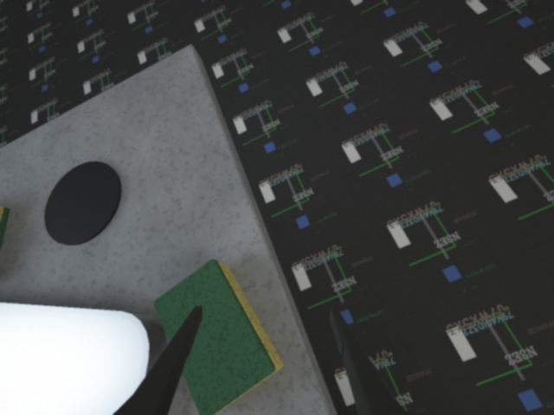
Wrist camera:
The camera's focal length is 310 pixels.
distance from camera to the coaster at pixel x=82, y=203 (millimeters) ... 359
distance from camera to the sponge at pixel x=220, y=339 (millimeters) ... 243
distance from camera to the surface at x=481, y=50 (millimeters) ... 1318
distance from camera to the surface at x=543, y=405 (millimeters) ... 901
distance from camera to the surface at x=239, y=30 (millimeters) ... 1742
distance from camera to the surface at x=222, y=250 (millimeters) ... 298
